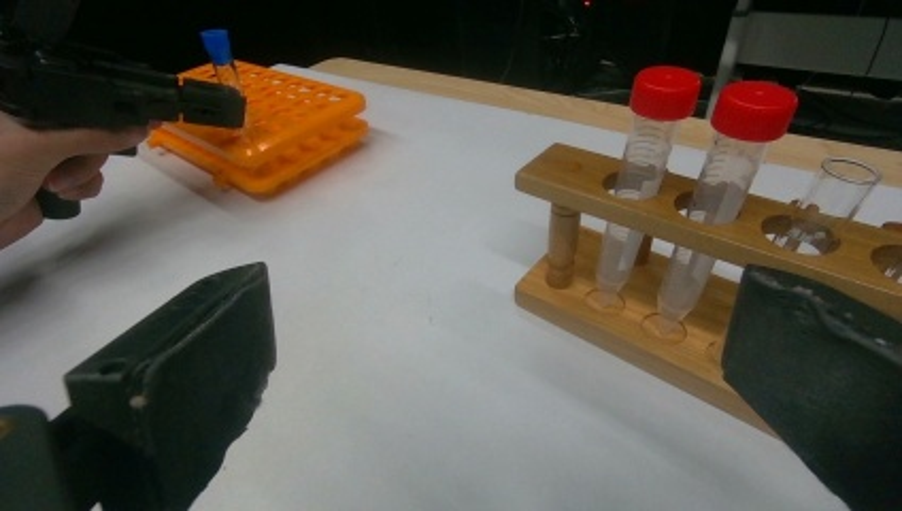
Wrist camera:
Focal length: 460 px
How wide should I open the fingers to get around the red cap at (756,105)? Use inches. That'd be about 0.8 inches.
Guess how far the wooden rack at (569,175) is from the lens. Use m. Maybe 0.198 meters.
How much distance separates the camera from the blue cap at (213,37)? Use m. Looks like 0.300 meters.
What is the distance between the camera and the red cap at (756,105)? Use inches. The red cap at (756,105) sits about 5.3 inches away.
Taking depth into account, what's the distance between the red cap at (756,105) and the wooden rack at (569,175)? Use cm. ~7.5 centimeters
